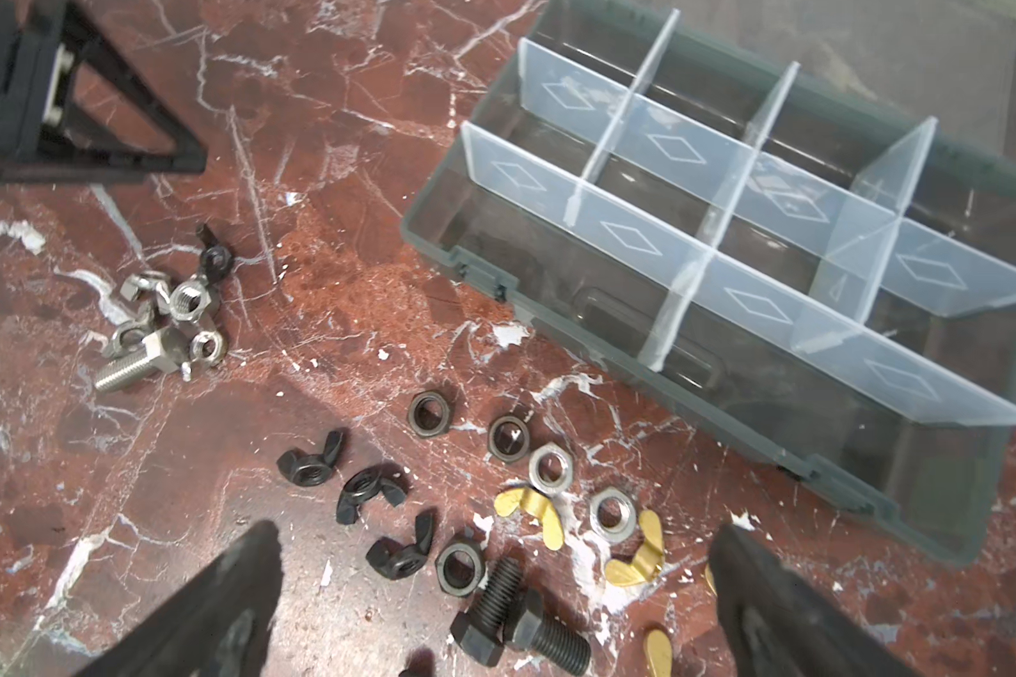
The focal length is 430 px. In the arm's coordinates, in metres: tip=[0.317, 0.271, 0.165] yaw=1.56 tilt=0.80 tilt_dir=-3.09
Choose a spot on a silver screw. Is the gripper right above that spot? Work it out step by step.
Silver screw: pixel (130, 369)
Going straight down, the gripper lands at: (501, 490)
Gap right in the image ≈ -0.217 m
Gap up in the image ≈ 0.063 m
Image right, in the arm's axes = (cos(yaw), sin(yaw)) = (cos(1.56), sin(1.56)) = (0.011, 1.000)
Image up, in the arm's axes = (-sin(yaw), cos(yaw)) = (-1.000, 0.011)
Move = gap right × image right + gap up × image up = -0.217 × (0.011, 1.000) + 0.063 × (-1.000, 0.011) = (-0.065, -0.216) m
Goal = tip + move = (0.317, 0.271) + (-0.065, -0.216) = (0.252, 0.055) m
Length of the move = √((-0.065)² + (-0.216)²) = 0.226 m
Lined up (within 0.02 m)? 0.226 ≥ 0.02, so no
